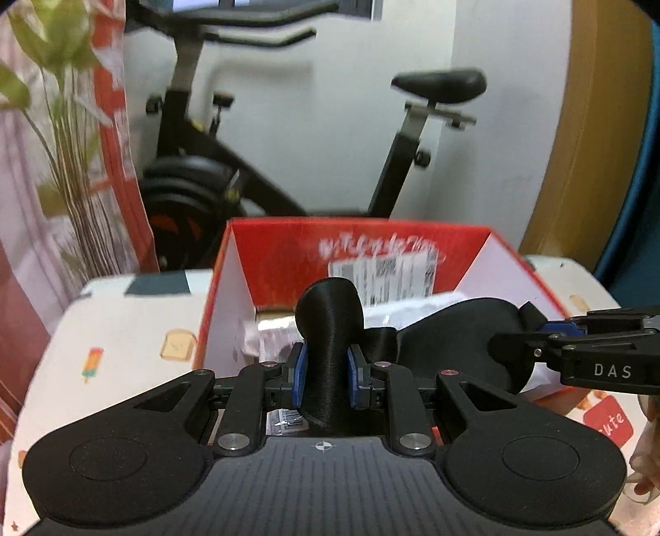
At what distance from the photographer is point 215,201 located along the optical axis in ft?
2.385

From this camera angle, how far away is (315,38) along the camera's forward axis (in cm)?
75.2

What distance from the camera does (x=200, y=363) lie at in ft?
0.543

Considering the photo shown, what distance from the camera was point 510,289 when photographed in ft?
0.965

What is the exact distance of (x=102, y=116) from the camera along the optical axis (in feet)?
1.256

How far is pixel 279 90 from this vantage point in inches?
33.28

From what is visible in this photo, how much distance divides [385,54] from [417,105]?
0.327 metres

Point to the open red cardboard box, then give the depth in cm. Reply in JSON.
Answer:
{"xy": [359, 243], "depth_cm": 32.7}

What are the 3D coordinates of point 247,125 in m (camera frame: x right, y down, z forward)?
(-0.254, -0.499, 0.899)

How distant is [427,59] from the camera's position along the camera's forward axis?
81.4 centimetres

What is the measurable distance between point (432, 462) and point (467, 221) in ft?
3.149

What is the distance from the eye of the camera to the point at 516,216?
65.6 centimetres

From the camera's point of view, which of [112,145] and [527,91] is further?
[527,91]

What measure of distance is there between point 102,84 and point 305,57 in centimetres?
65.2

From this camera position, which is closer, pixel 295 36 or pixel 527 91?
pixel 527 91

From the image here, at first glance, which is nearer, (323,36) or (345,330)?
(345,330)

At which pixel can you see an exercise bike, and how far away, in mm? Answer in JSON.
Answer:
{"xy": [248, 173], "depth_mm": 729}

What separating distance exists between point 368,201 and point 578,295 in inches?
31.81

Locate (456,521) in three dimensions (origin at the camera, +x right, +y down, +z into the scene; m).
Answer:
(0.022, 0.041, 0.036)
